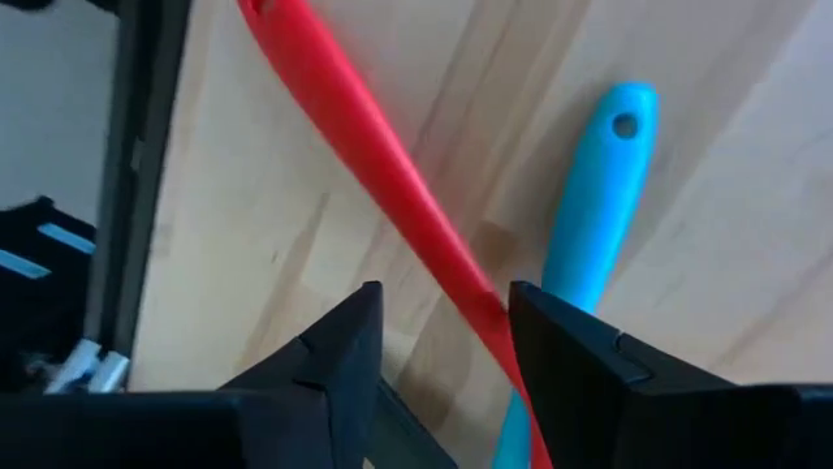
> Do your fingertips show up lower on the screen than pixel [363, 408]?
No.
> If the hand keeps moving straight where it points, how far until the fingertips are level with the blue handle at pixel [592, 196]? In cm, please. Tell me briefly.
Roughly 0.6cm ahead of the tips.
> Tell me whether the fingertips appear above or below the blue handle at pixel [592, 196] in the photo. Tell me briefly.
The fingertips appear below the blue handle at pixel [592, 196] in the photo.
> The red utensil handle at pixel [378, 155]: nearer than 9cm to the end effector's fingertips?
Yes
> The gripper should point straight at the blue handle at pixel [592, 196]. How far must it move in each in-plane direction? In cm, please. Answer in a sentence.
3.4cm to the right and 2.7cm up should do it.
